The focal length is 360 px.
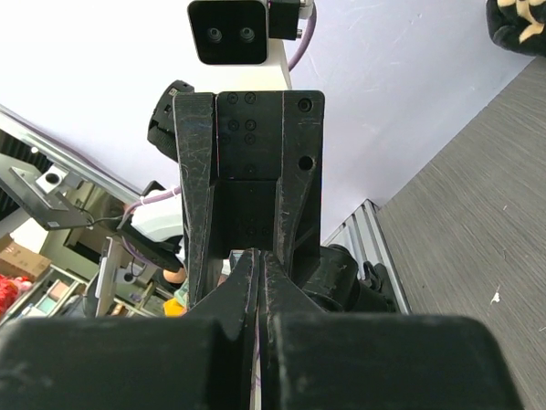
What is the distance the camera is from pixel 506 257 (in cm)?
39.9

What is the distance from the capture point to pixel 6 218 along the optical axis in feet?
12.101

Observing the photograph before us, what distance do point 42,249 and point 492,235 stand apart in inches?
180.71

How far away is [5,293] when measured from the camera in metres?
3.263

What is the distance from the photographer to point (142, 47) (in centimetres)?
62.5

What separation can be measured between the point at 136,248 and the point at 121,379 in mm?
535

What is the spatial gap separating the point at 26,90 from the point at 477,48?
81.9cm

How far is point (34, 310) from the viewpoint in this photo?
3.332 m

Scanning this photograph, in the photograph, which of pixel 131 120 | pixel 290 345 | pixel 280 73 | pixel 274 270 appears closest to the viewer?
pixel 290 345

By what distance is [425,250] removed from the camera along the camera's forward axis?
518 millimetres

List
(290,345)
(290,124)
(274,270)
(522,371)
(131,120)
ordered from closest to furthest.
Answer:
(290,345) → (274,270) → (290,124) → (522,371) → (131,120)

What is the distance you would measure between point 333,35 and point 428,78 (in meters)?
0.182

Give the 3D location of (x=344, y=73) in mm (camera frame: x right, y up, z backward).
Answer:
(126, 231, -637)

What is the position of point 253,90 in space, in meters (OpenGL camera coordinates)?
(-0.011, 0.063, -0.199)

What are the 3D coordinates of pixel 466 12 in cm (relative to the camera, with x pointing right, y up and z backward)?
(30.5, 30.5, -57.7)

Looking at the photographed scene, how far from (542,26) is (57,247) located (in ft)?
15.386

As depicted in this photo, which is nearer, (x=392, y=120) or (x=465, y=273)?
(x=465, y=273)

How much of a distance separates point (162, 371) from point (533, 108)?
61.4 centimetres

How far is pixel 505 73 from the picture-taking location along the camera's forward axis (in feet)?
1.998

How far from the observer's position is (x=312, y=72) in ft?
2.096

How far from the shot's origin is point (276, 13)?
194 mm

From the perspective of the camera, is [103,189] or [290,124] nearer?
[290,124]

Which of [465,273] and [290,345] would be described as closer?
[290,345]
